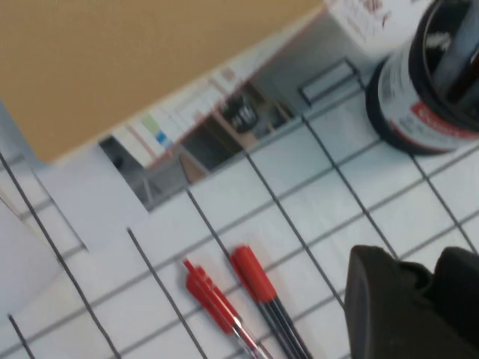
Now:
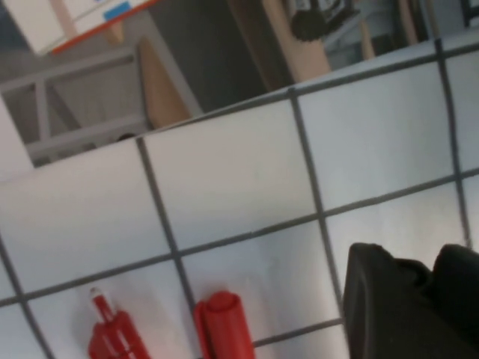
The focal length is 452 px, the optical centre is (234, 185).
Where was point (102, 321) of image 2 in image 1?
[189, 272]
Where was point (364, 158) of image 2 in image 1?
[285, 172]
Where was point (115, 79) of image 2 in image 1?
[173, 168]
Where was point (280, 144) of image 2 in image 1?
[246, 176]
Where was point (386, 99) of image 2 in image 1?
[285, 145]
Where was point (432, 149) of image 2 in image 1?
[314, 160]
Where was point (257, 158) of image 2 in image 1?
[238, 184]
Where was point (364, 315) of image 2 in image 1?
on the gripper
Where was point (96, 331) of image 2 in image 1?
[189, 275]
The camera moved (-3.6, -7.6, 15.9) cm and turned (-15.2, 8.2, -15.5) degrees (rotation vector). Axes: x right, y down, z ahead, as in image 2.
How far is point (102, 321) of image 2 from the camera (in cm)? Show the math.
Match in image 1: (189, 272)
Lens distortion: small
With the camera's turn undone = (189, 272) rotated by (15.2, -8.2, 15.5) degrees = (118, 129)
Disparity in y = 129 - 321 = -192 px
Pixels from centre = 129 - 185 = -56 px
Depth = (focal length * move down - pixels from centre * move ahead) / disparity = (452 * (-7.6) - (-56) * 15.9) / (-192) = (-3435.2 - (-890.4)) / (-192) = -2544.8 / (-192) = 13.3 cm
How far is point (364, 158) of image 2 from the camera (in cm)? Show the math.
Match in image 1: (285, 172)
Lens distortion: small
With the camera's turn undone = (285, 172) rotated by (15.2, -8.2, 15.5) degrees = (240, 56)
Disparity in x = 240 - 364 = -124 px
Pixels from centre = 240 - 234 = 6 px
Depth = (focal length * move right - pixels from centre * move ahead) / disparity = (452 * (-3.6) - 6 * 15.9) / (-124) = (-1627.2 - 95.4) / (-124) = -1722.6 / (-124) = 13.9 cm
